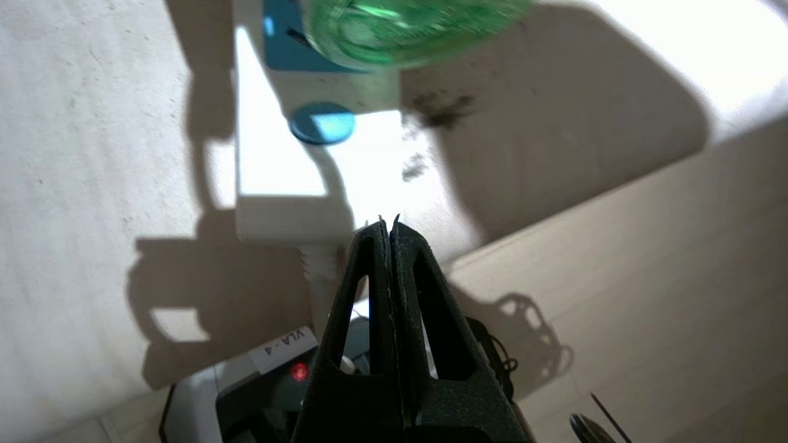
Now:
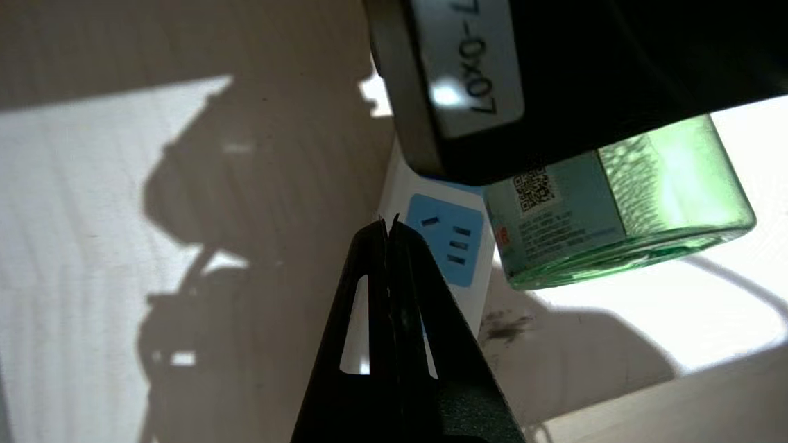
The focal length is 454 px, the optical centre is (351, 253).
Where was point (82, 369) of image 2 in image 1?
out of view
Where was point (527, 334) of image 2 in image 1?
[470, 118]
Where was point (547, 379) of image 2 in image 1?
[500, 172]
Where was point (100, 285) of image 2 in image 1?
out of view
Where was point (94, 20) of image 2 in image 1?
out of view
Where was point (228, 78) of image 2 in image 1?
out of view
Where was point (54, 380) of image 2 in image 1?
out of view
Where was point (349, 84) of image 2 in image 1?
out of view
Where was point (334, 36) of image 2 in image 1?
out of view
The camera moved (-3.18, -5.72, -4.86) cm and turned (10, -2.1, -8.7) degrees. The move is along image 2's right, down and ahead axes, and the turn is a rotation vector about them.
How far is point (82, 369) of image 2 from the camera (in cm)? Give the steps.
Match in image 1: out of view, so can't triangulate
Depth ≈ 20.4 cm
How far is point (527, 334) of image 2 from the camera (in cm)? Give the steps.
Match in image 1: (470, 118)
Lens distortion: small
Without the rotation = (470, 118) rotated by (-10, 2.1, 8.7) degrees = (497, 220)
Disparity in y = 220 - 334 = -114 px
Pixels from centre = 220 - 253 = -33 px
Depth = (focal length · move down - pixels from centre · move ahead) / disparity = (454 · (-5.72) - (-33) · (-4.86)) / (-114) = (-2596.88 - 160.38) / (-114) = -2757.26 / (-114) = 24.2 cm
